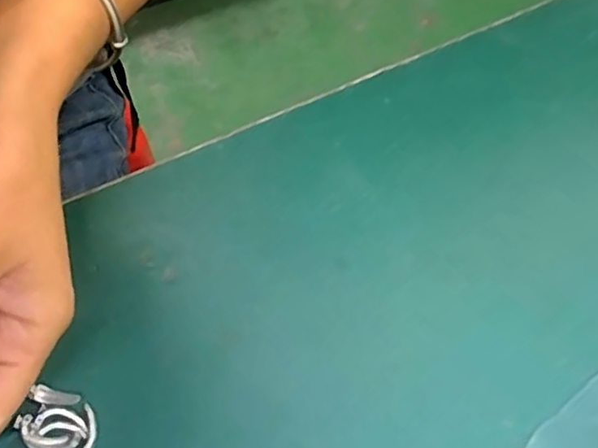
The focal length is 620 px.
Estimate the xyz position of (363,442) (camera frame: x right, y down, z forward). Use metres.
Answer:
(0.023, 0.082, 0.259)

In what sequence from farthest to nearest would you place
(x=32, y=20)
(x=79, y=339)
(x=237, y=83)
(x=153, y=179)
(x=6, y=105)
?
(x=237, y=83) > (x=153, y=179) > (x=79, y=339) > (x=32, y=20) > (x=6, y=105)

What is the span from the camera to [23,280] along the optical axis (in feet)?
0.636

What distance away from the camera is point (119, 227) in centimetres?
26.1

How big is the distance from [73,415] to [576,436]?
19.0cm

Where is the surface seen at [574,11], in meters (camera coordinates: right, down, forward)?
(0.144, -0.114, 0.342)

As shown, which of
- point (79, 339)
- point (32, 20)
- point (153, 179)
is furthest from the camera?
point (153, 179)

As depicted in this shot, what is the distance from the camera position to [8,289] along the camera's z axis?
0.636ft

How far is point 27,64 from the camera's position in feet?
0.670

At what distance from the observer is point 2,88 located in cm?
19.4

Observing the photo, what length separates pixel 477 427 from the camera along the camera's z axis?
26.5 centimetres

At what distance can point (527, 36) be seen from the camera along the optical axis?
13.18 inches

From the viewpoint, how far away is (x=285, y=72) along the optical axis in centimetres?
113.7

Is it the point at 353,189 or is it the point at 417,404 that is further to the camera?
the point at 353,189

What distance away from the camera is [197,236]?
0.876 feet

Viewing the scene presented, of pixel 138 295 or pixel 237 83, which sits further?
pixel 237 83

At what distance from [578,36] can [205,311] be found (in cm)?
24.2

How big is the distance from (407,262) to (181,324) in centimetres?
10.4

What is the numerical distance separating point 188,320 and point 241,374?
29mm

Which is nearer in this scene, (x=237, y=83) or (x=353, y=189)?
(x=353, y=189)

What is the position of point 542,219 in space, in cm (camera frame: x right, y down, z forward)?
(11.1, -0.4, 31.1)

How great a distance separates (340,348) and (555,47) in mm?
196
